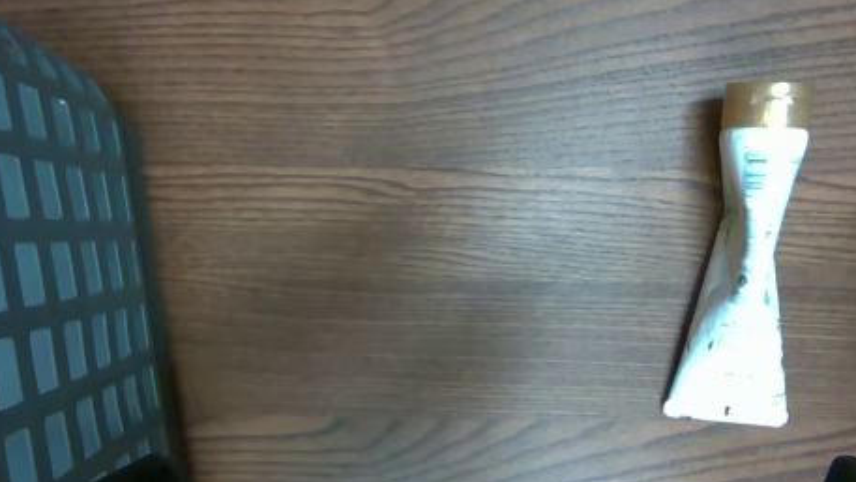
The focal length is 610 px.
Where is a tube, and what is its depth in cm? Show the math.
Pixel: (731, 385)
Edge pixels: (725, 421), (750, 82)
Size in the image = sqrt((750 - 725)^2 + (421 - 82)^2) = 340 px
Actual size: about 20.5 cm
Depth = focal length * actual size / size in the image = 610 * 20.5 / 340 = 36.8 cm
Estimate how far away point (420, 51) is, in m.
0.39
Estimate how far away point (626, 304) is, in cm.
39.8
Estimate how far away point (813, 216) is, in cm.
39.4
